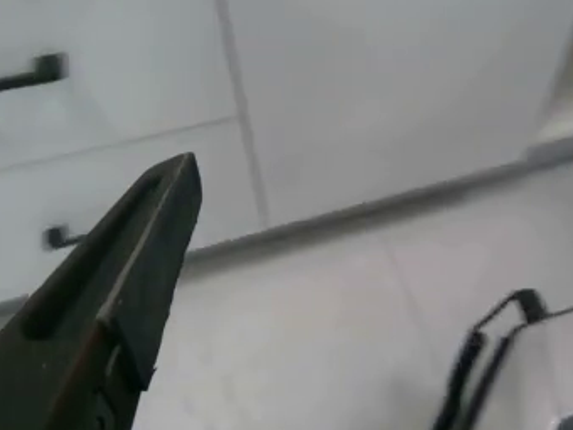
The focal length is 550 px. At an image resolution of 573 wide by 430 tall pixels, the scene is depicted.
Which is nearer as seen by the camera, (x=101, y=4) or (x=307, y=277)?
(x=101, y=4)

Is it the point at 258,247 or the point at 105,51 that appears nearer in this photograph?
the point at 105,51

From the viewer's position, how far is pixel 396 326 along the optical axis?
77.0 cm

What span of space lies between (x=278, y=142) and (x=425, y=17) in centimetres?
20.5

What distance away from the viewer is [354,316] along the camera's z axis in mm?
782

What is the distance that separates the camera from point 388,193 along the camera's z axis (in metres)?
0.751

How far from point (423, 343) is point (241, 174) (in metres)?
0.349

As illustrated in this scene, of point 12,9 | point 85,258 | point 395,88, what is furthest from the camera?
point 395,88

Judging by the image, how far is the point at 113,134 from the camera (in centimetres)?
54.4

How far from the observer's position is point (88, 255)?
0.322ft

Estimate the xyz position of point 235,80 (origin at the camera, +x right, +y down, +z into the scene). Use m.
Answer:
(-0.046, -0.128, 0.527)

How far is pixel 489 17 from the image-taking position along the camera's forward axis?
541 mm

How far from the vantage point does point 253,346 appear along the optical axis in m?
0.769

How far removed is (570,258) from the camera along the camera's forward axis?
2.622ft

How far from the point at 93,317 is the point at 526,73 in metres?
0.653

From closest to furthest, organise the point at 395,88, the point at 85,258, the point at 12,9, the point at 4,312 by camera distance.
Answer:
the point at 85,258 < the point at 12,9 < the point at 395,88 < the point at 4,312

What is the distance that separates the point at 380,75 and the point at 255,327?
1.305 feet

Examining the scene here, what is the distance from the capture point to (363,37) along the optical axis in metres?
0.523

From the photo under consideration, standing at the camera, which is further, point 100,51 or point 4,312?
point 4,312

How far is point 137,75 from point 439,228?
0.528 m

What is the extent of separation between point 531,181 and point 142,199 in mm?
885

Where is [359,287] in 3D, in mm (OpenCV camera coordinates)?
(110, 106, 805)

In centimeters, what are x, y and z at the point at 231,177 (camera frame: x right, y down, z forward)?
(-5.9, -4.3, 63.9)
